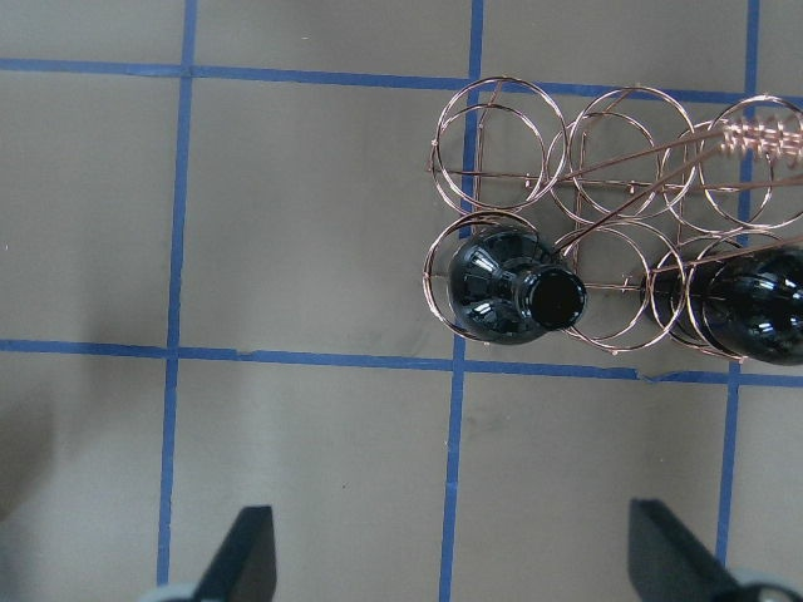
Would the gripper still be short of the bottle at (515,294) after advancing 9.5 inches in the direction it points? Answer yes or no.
no
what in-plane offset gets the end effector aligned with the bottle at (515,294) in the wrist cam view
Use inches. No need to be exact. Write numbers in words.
one inch to the right and two inches up
